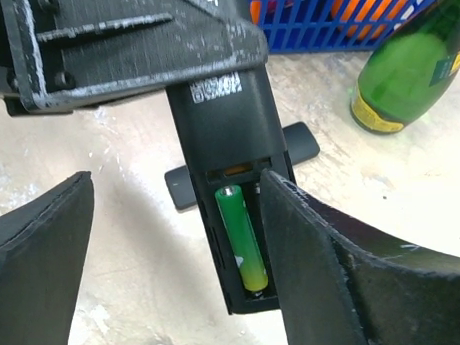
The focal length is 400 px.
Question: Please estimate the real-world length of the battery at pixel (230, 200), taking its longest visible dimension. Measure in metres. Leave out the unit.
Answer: 0.043

